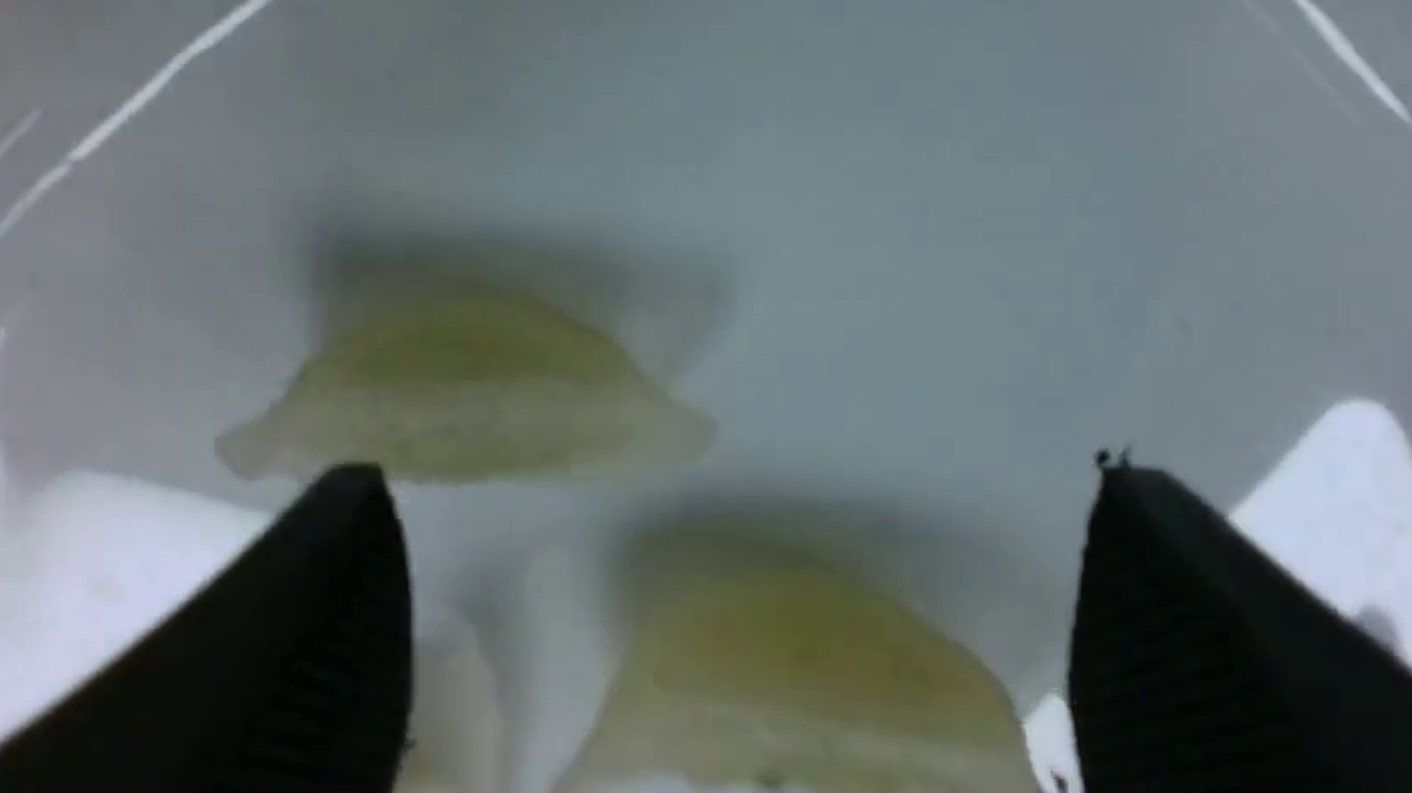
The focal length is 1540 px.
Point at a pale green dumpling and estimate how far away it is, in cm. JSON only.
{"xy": [468, 387], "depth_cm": 15.8}
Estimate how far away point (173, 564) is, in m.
0.16
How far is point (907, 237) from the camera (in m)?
0.17
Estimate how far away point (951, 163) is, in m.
0.16
